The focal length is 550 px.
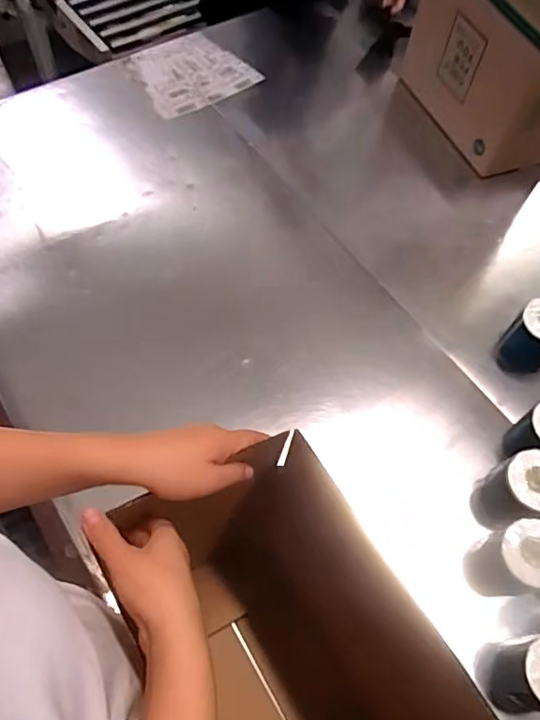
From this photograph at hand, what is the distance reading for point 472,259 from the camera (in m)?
1.15

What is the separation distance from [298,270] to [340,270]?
8.5 centimetres

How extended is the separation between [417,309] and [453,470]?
329 millimetres

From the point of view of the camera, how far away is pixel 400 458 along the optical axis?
970 millimetres

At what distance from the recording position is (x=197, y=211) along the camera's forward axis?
1.18 m

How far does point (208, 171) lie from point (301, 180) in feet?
0.69

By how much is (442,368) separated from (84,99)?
1.02 metres

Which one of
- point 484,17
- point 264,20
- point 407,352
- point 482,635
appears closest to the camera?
point 482,635

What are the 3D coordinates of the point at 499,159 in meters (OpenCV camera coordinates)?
(0.501, -0.437, 1.229)

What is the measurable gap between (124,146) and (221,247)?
343 mm

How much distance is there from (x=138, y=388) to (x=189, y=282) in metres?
0.25

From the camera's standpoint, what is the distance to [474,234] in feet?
3.86

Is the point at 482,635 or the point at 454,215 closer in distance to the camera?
the point at 482,635

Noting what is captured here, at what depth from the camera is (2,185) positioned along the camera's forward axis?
1.17 metres

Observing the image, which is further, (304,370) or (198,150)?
(198,150)

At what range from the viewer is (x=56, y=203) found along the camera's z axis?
1166mm

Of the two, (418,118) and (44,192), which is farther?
(418,118)

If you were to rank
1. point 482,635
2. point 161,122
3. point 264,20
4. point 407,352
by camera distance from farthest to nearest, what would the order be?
point 264,20 > point 161,122 > point 407,352 > point 482,635

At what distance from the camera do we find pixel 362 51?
147.5 cm

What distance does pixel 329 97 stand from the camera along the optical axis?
4.823 feet

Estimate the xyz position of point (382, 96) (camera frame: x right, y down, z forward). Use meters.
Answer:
(0.284, -0.664, 1.415)

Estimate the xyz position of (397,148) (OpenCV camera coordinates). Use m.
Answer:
(0.314, -0.519, 1.377)

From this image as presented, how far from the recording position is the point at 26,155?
1208 millimetres
